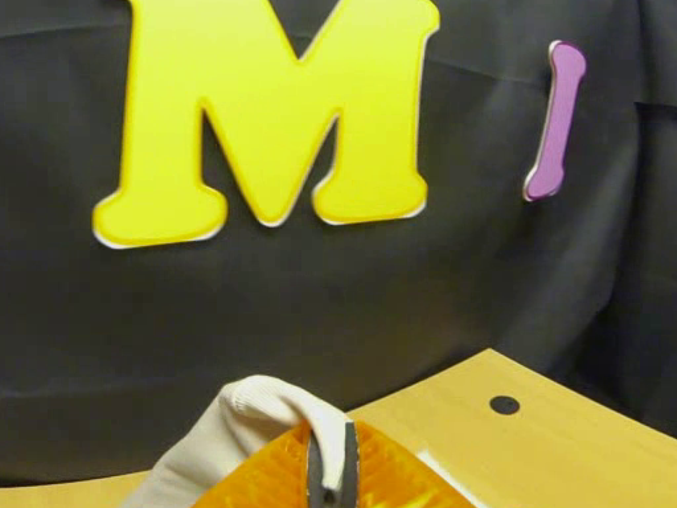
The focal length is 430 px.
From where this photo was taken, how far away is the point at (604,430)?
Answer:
It's roughly 51.8 cm from the lens.
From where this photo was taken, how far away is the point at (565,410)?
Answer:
It's roughly 57.4 cm from the lens.
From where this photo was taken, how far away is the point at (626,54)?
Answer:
It's roughly 62.6 cm from the lens.
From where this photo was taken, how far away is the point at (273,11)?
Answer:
It's roughly 31.5 cm from the lens.
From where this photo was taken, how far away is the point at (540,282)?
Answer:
It's roughly 69.8 cm from the lens.
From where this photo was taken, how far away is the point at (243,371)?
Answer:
It's roughly 43.1 cm from the lens.
